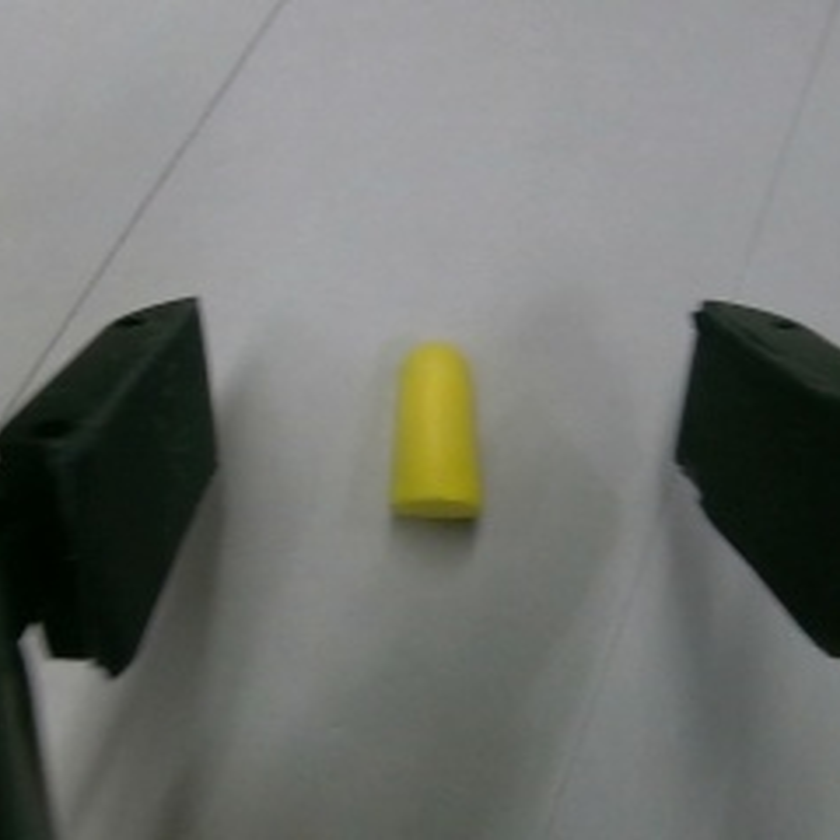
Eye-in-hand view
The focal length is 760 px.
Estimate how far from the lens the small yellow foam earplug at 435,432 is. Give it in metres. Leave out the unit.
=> 0.102
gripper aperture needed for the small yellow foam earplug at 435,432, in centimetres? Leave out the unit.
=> 1.2
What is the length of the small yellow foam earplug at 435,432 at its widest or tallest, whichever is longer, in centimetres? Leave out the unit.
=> 2.5
